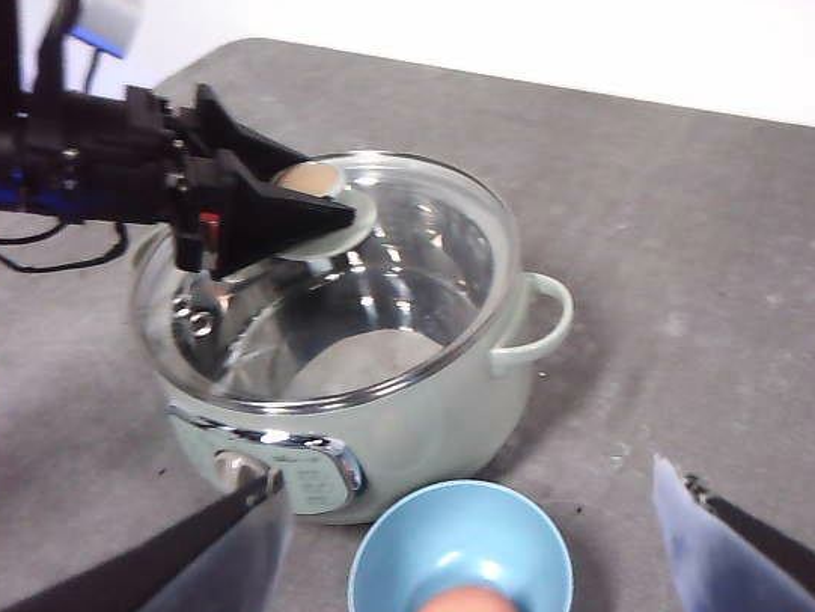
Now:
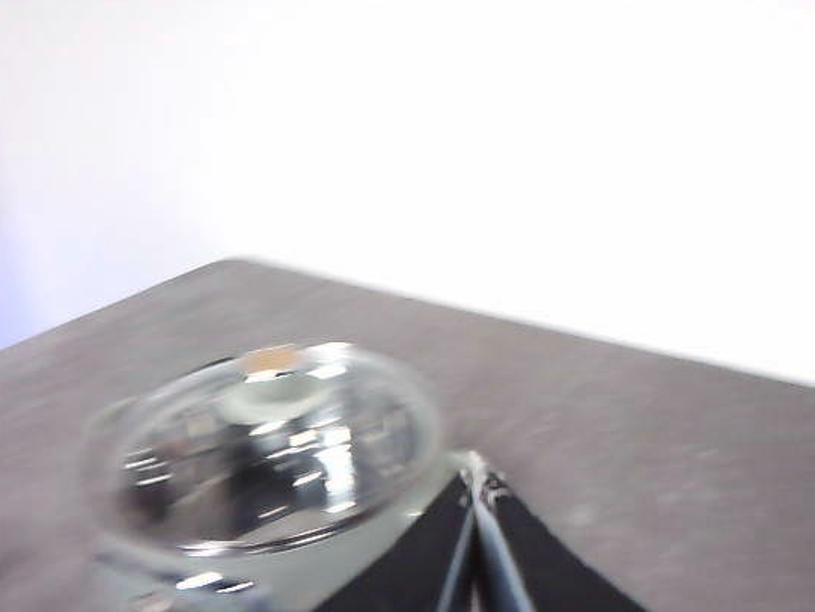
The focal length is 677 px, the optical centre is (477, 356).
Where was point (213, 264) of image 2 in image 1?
[222, 47]
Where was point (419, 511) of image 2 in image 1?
[508, 347]
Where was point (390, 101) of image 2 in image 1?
out of view
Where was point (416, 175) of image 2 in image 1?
out of view
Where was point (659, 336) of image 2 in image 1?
[754, 101]
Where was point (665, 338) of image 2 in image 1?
[762, 103]
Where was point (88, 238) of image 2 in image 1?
hidden
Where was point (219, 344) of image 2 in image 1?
hidden
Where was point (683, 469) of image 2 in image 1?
[788, 264]
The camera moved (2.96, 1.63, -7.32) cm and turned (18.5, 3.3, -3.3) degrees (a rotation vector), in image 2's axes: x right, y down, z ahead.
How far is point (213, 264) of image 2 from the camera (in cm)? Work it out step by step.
Match in image 1: (222, 47)
Lens distortion: small
Without the rotation = (222, 47) rotated by (-18.5, -3.3, 3.3) degrees = (213, 267)
Parallax in y = 267 - 264 = 3 px, too small to triangulate
Depth by eye ~ 112.7 cm
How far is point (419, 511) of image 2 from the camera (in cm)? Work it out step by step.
Match in image 1: (508, 347)
Lens distortion: small
Without the rotation = (508, 347) rotated by (-18.5, -3.3, 3.3) degrees = (463, 573)
Parallax in y = 573 - 511 = 62 px
Pixels from centre = 573 - 356 = 217 px
Depth = (focal length * move down - pixels from centre * move ahead) / parallax = (677 * 1.63 - 217 * (-7.32)) / 62 = (1103.51 - (-1588.44)) / 62 = 2691.95 / 62 = 43.4 cm
